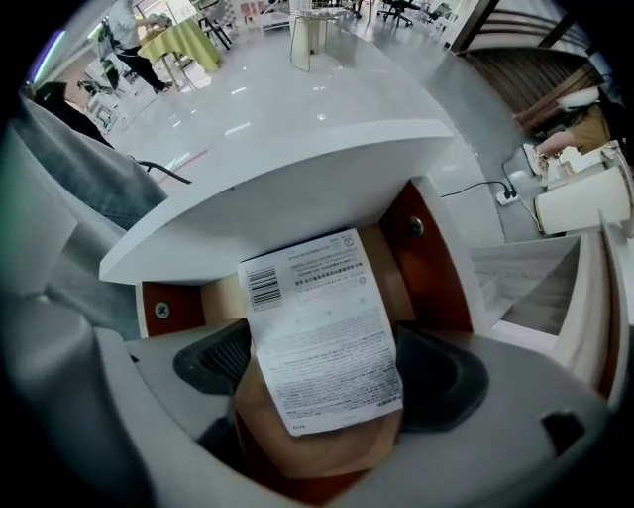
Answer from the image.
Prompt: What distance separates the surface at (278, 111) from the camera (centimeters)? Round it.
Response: 76 centimeters

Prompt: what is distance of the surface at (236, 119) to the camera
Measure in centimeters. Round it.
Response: 76 centimeters

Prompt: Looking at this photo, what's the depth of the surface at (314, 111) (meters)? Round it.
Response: 0.75 meters

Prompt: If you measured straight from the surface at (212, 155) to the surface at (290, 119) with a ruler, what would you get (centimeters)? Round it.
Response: 54 centimeters

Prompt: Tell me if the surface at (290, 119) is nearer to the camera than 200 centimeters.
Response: yes

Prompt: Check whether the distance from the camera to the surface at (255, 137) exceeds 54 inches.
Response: no

